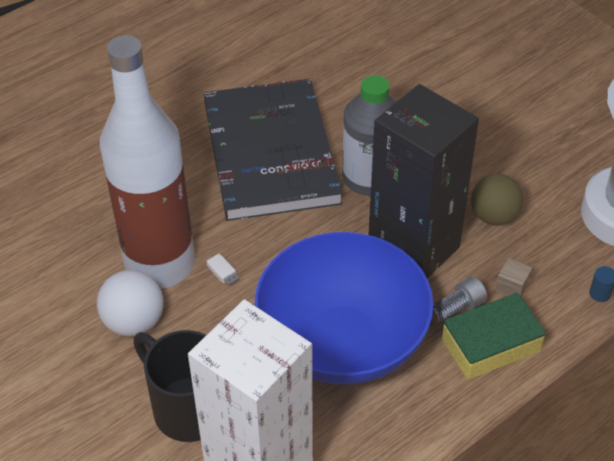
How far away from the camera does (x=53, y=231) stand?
1280 mm

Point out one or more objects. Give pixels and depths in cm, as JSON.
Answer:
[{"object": "cylinder", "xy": [602, 284], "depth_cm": 119.2}, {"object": "plug", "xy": [222, 270], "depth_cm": 123.2}]

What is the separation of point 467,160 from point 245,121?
12.64 inches

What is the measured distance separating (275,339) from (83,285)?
0.378 m

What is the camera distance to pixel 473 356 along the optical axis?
1.130 m

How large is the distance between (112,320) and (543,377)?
43.1 cm

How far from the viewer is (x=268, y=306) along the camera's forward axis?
1169mm

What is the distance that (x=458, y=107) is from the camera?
1120 millimetres

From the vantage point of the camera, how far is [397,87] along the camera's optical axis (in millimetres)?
1425

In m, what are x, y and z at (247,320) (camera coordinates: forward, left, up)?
(0.933, 0.048, -0.072)

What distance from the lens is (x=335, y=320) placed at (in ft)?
3.921

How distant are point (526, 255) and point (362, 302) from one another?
19.1cm

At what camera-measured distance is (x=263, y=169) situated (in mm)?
1314

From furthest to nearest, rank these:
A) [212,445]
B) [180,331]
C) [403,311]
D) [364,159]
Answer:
1. [364,159]
2. [403,311]
3. [180,331]
4. [212,445]

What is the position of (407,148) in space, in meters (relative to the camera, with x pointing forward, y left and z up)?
(1.100, -0.096, 0.077)

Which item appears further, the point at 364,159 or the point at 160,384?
the point at 364,159

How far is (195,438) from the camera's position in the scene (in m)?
1.105

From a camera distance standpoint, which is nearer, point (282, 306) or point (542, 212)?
point (282, 306)
